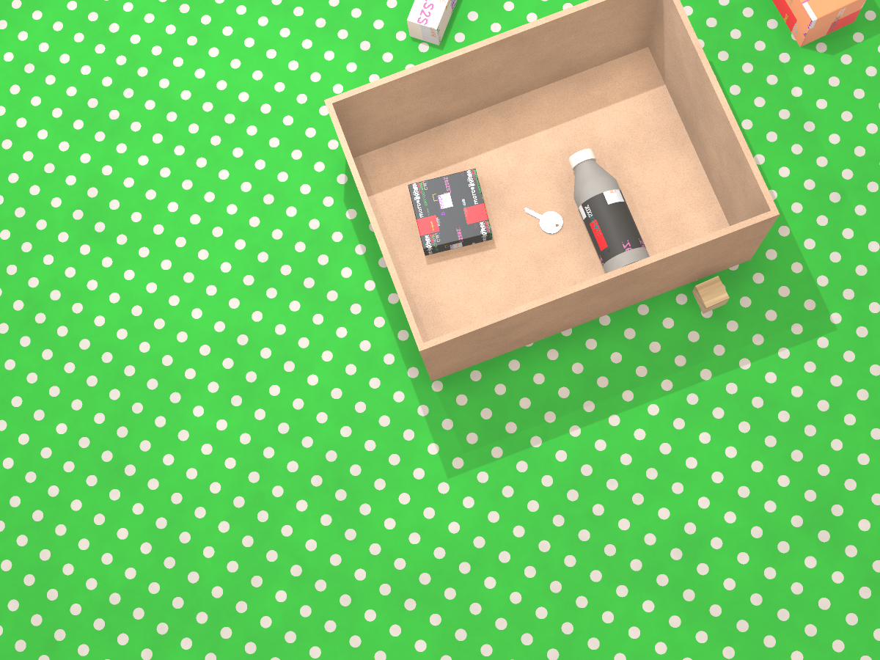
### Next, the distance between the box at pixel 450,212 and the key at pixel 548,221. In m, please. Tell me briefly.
Roughly 0.12 m in a straight line.

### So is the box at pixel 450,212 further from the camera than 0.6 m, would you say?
Yep.

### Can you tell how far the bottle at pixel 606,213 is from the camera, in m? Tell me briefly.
Somewhere near 1.41 m.

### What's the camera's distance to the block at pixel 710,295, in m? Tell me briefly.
It's 1.41 m away.

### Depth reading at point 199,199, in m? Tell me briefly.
Roughly 1.51 m from the viewpoint.

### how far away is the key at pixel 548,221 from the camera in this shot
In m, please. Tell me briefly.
Approximately 1.47 m.

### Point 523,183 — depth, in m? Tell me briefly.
The depth is 1.48 m.

